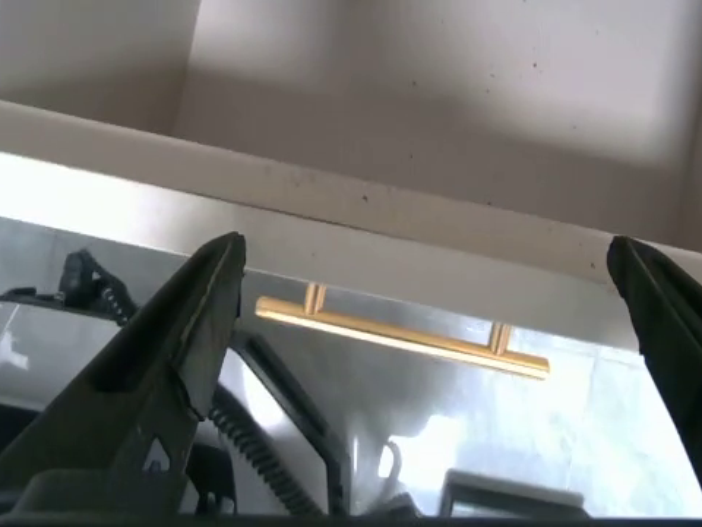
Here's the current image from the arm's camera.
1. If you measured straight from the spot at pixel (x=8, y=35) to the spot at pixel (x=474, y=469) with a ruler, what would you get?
70.1 cm
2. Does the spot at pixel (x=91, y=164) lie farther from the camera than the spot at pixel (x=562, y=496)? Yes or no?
No
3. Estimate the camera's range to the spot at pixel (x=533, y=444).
67.9 cm
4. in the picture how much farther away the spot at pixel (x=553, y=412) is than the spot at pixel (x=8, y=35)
48.7 cm
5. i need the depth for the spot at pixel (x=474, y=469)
68.7 cm
